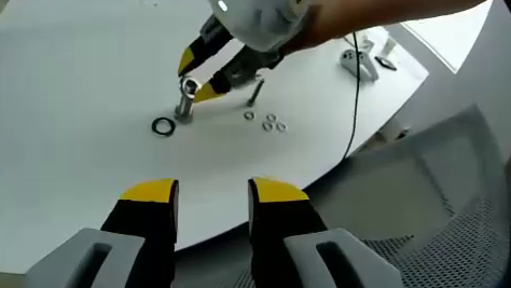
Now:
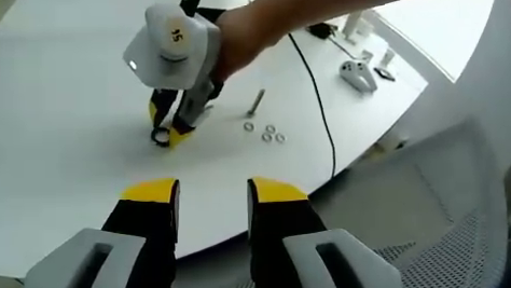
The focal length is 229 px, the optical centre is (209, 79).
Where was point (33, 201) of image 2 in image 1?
[36, 195]
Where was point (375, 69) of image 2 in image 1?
[376, 58]
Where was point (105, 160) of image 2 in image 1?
[106, 152]
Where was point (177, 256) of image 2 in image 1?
[178, 249]
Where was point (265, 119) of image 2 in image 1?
[266, 108]
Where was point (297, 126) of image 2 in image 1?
[297, 115]
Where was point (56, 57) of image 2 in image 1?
[56, 51]
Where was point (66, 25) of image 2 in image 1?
[65, 18]
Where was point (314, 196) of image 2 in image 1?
[314, 187]
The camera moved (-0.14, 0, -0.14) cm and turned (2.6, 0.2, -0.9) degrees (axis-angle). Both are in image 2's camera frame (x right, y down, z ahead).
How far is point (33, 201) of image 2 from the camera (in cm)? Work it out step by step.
Same point in image 1: (36, 195)
Lens distortion: too large to triangulate
Estimated depth ≈ 18.6 cm
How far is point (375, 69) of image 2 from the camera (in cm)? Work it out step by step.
Same point in image 1: (376, 58)
Lens distortion: too large to triangulate
Estimated depth ≈ 87.4 cm
